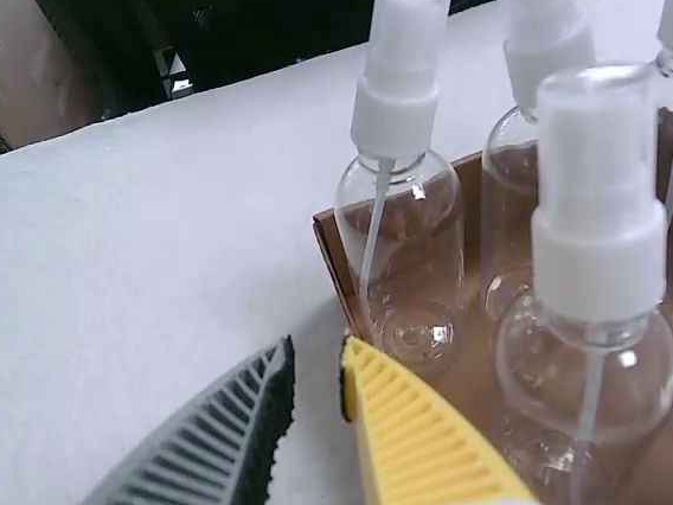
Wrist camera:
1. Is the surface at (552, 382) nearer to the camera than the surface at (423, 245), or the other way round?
The surface at (552, 382) is the nearer one.
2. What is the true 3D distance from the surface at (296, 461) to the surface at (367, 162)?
Straight line: 121 mm.
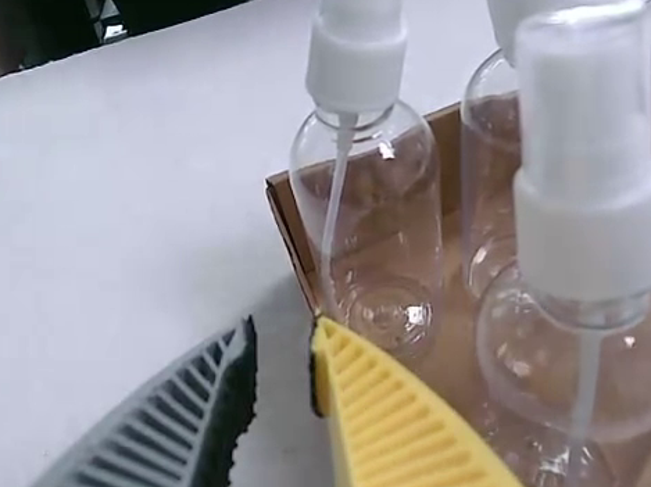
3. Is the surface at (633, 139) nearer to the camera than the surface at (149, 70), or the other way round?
The surface at (633, 139) is the nearer one.
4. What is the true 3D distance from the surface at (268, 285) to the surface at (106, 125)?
Straight line: 155 mm.
